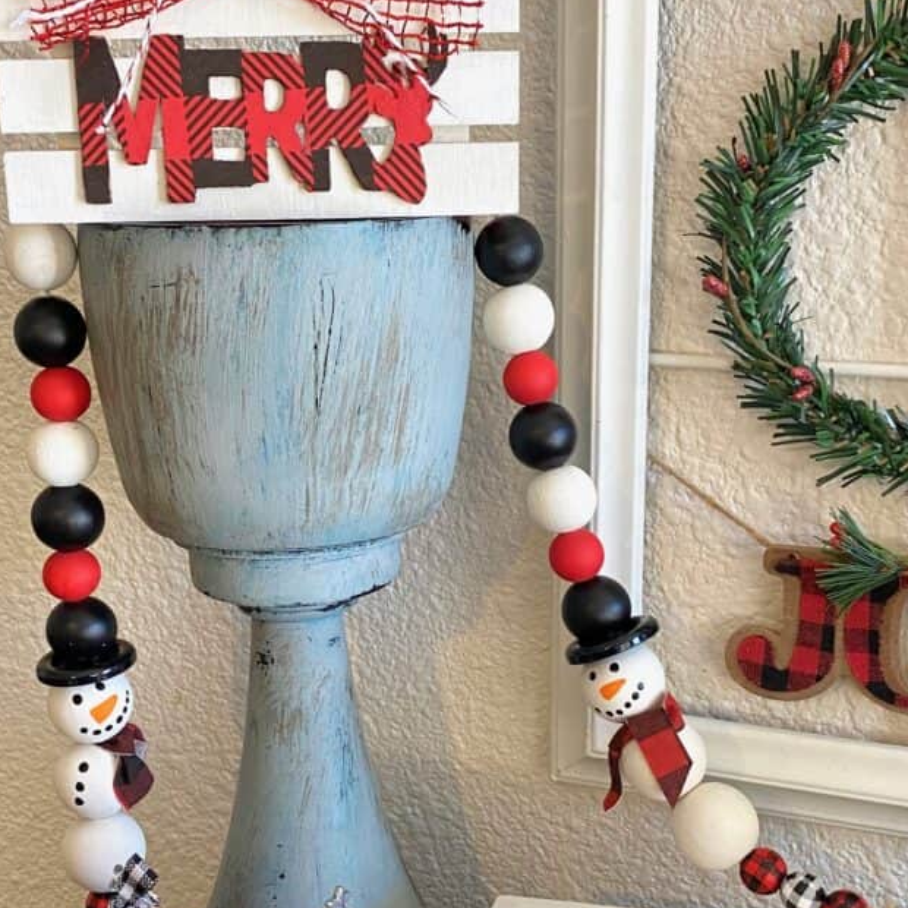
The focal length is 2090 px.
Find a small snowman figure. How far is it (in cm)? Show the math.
Pixel: (94, 738)
Opposite edges: (82, 601), (106, 892)
Size in pixels = √((106 − 82)² + (892 − 601)²) = 292 px
True size ≈ 12.5 cm
Depth = focal length × true size ÷ size in pixels = 2090 × 12.5 ÷ 292 = 89.5 cm
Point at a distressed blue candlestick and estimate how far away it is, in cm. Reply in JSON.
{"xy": [290, 536], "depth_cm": 85.8}
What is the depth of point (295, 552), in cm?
86.7
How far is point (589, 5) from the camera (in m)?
0.92
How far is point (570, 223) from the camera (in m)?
0.95
